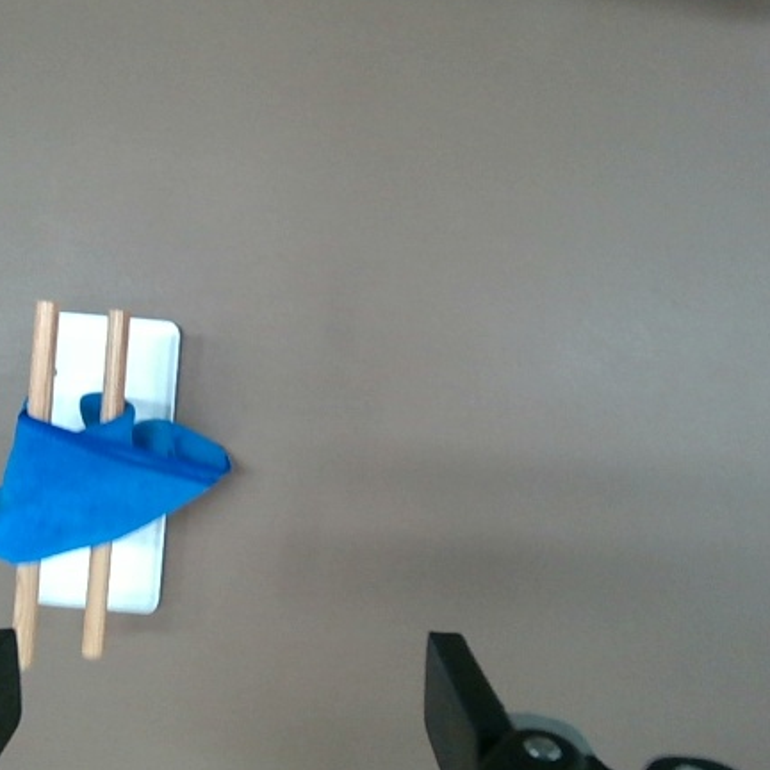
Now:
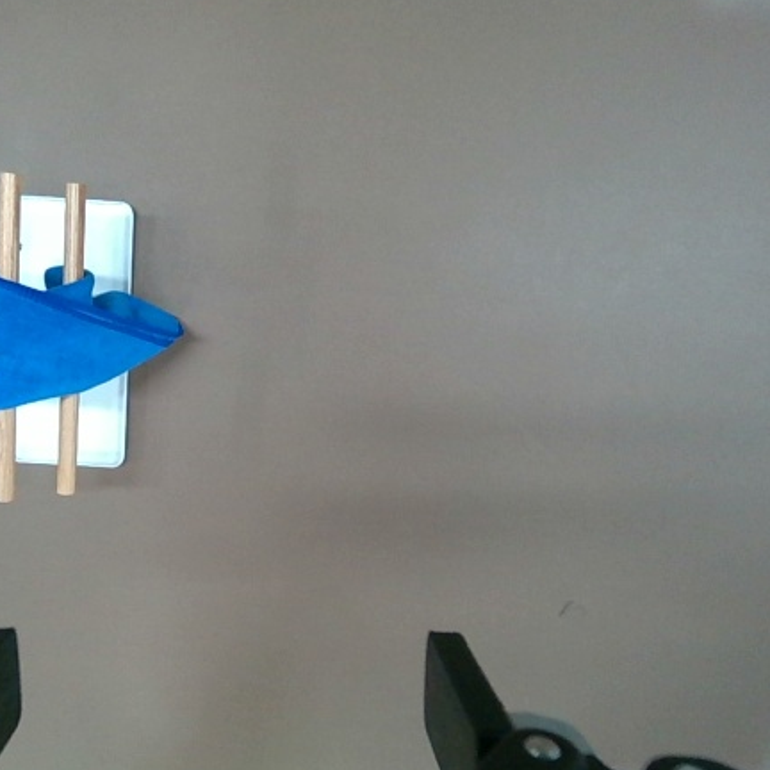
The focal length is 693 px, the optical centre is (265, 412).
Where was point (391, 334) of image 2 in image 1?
[461, 469]
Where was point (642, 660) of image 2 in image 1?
out of view
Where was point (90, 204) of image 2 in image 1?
[133, 325]
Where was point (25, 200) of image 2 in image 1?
[64, 320]
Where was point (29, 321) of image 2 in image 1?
[60, 466]
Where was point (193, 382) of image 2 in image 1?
[239, 518]
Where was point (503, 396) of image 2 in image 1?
[589, 541]
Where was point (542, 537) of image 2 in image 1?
[637, 706]
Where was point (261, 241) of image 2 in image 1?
[318, 365]
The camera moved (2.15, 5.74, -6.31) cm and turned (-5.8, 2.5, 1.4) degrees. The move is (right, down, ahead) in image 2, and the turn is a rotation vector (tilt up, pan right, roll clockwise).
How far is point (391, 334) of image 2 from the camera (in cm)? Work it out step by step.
Same point in image 1: (461, 469)
Lens distortion: small
Without the rotation = (461, 469) rotated by (5.8, -2.5, -1.4) degrees = (429, 394)
Parallax in y = 394 - 334 = 60 px
Pixels from centre = 394 - 412 = -18 px
Depth = (focal length · move down - pixels from centre · move ahead) / parallax = (693 · 5.74 - (-18) · (-6.31)) / 60 = (3977.82 - 113.58) / 60 = 3864.24 / 60 = 64.4 cm
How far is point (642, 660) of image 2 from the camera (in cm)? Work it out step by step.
Same point in image 1: out of view, so can't triangulate
Depth ≈ 70.3 cm
